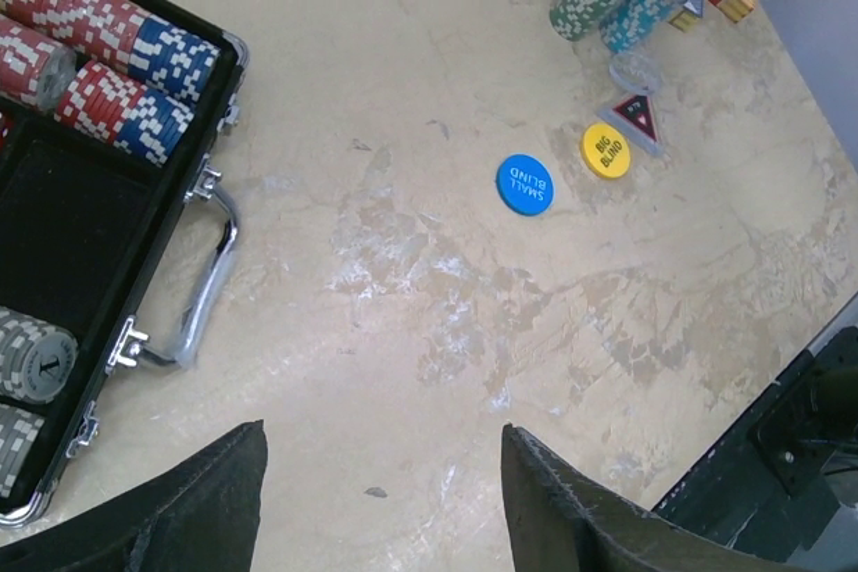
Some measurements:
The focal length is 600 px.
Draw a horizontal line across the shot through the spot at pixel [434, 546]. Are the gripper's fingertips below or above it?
above

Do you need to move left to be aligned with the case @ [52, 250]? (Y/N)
Y

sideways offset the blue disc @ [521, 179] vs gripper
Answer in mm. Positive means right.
+93

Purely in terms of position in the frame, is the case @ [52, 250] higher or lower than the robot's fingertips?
higher

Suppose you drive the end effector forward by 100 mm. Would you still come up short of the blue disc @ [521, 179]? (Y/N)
Y

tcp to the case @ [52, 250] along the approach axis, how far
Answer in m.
0.171

